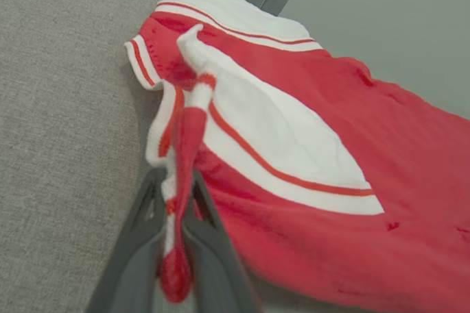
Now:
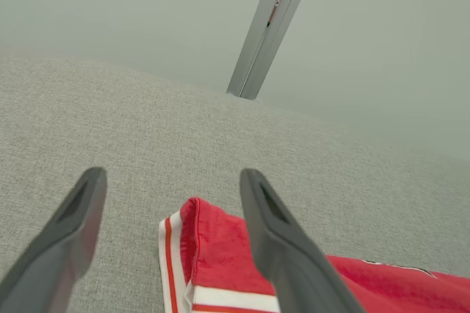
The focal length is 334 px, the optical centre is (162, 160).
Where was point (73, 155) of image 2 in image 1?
[50, 80]
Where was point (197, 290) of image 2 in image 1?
moved
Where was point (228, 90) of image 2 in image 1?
hidden
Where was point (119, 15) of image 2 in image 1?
out of view
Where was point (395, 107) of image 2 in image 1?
[424, 55]
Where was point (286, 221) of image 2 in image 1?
on the gripper
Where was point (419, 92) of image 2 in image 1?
[455, 41]
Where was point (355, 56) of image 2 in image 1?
out of view
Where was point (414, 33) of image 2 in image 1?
out of view
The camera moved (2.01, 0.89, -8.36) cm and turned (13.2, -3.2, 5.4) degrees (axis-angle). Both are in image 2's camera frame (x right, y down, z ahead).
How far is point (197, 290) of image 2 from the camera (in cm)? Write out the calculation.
Match in image 1: it moved, so can't triangulate
Depth: about 20.1 cm
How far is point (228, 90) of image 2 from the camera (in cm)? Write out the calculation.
Match in image 1: hidden, so can't triangulate
Depth: about 77.3 cm
